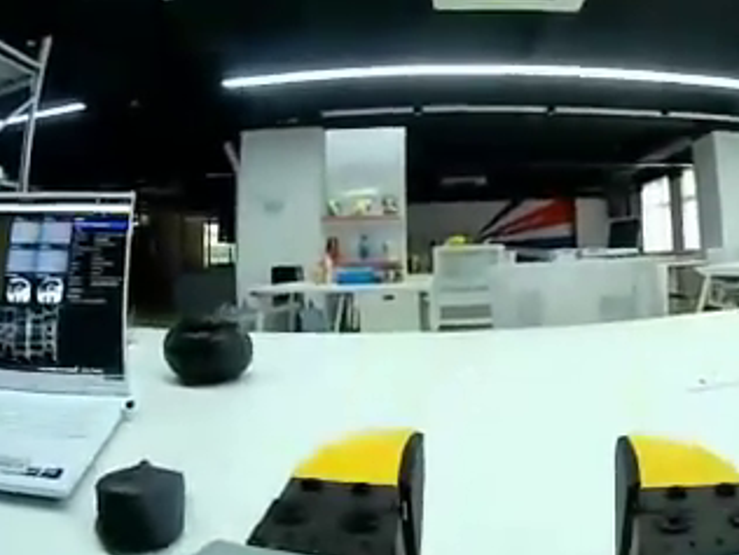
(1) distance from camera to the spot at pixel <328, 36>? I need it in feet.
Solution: 10.9
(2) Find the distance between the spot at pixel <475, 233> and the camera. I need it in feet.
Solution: 17.0
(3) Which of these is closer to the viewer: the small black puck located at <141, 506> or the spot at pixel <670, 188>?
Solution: small black puck located at <141, 506>
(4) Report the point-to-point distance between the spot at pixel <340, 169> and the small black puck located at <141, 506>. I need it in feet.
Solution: 13.5
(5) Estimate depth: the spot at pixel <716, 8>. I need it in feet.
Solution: 7.8
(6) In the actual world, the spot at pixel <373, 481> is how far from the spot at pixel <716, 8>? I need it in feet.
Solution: 12.2
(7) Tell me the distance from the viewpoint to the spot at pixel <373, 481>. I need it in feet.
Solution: 0.3
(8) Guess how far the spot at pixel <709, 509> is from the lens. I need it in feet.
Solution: 0.2
